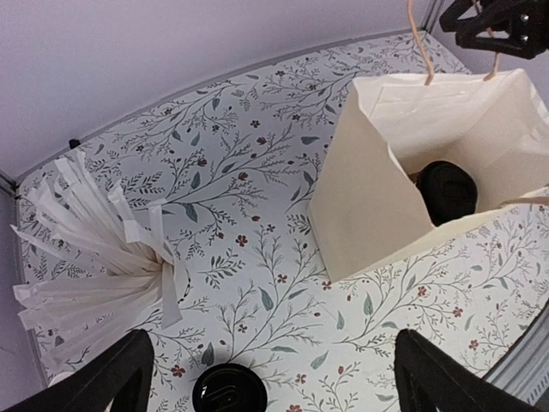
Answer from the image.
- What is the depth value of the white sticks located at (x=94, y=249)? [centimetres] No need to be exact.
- 25 centimetres.
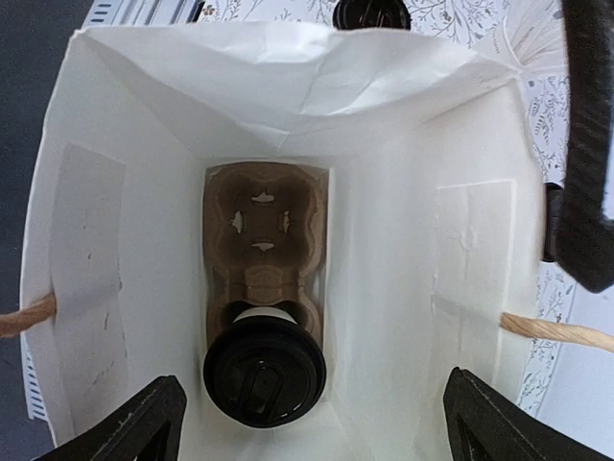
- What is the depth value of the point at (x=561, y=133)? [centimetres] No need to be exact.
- 44 centimetres.
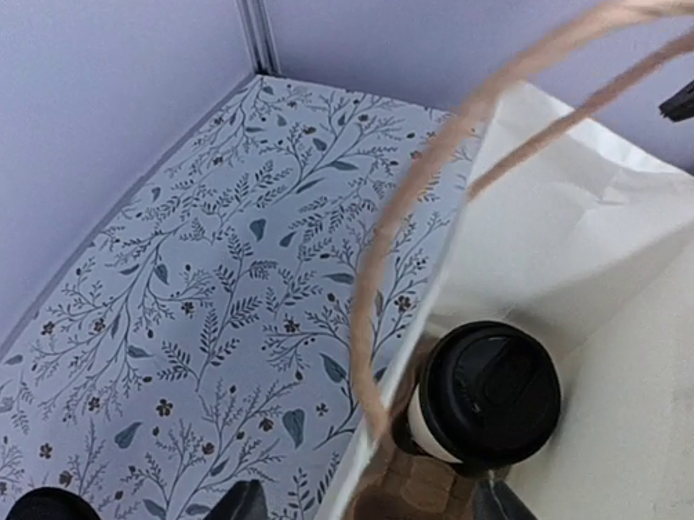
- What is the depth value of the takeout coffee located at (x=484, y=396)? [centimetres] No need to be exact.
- 24 centimetres.
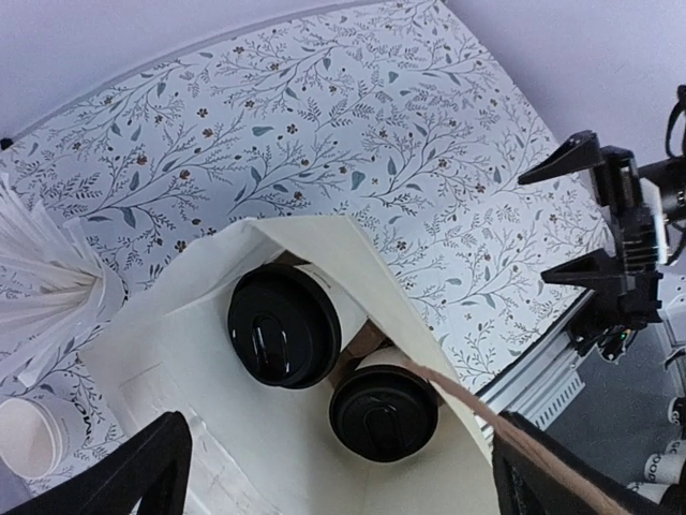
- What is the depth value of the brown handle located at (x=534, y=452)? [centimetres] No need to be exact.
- 7 centimetres.
